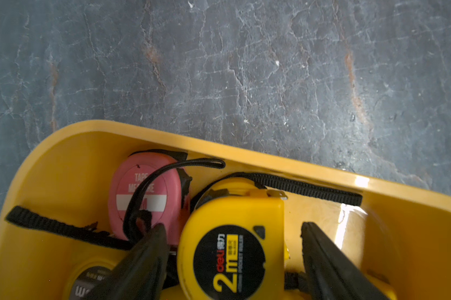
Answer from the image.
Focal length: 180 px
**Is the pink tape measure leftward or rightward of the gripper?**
left

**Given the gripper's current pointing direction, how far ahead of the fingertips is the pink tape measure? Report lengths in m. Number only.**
0.026

